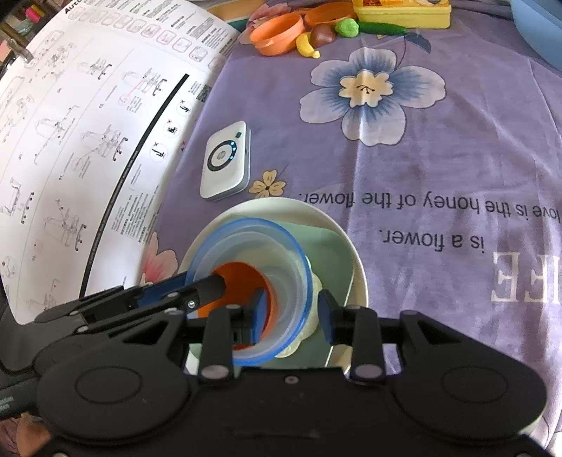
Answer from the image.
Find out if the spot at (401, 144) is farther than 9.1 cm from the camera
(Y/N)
Y

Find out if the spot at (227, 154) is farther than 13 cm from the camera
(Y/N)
Y

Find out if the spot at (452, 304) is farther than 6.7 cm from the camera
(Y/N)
Y

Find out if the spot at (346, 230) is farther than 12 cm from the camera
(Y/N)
Y

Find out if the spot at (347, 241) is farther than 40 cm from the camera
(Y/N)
N

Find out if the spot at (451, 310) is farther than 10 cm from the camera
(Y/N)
Y

